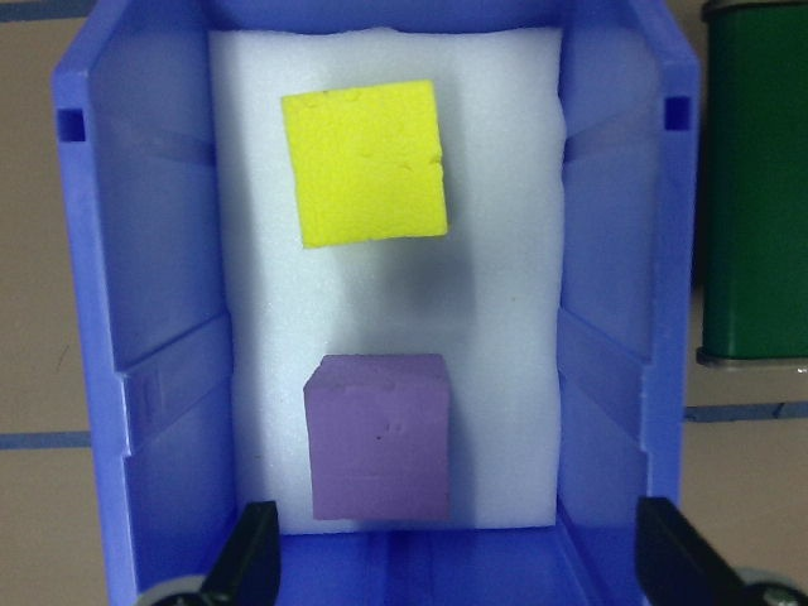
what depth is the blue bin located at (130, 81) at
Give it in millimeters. 198 mm.
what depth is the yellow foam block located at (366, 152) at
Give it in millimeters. 224 mm.
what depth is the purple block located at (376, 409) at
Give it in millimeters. 236 mm.
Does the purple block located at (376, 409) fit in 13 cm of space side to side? Yes.
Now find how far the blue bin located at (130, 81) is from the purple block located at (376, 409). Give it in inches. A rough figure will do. 6 in.
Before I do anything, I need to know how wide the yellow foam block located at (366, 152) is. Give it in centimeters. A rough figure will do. 6 cm.
